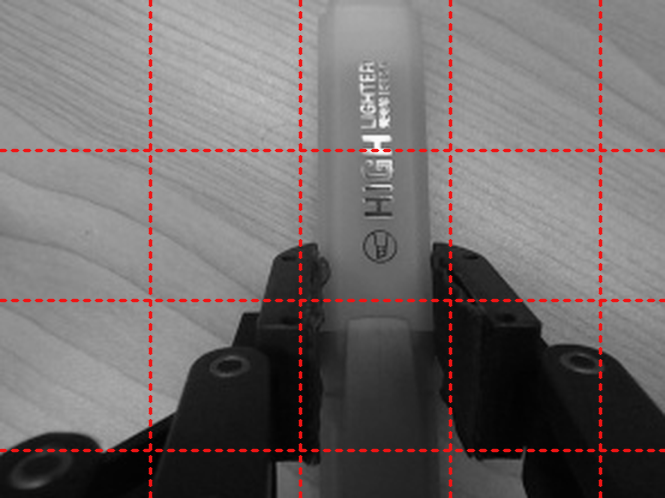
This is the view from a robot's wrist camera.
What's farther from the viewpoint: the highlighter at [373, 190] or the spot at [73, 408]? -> spot at [73, 408]
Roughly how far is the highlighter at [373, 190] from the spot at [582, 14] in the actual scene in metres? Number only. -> 0.094
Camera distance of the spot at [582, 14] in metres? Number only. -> 0.134
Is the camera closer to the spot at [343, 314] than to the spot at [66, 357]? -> yes
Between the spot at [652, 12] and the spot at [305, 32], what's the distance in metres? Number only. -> 0.096
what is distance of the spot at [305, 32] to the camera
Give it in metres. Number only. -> 0.134
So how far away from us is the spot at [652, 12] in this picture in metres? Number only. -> 0.134
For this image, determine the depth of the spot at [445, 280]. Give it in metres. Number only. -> 0.083
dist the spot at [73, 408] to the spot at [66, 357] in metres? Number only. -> 0.012
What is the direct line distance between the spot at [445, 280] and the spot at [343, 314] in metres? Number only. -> 0.018
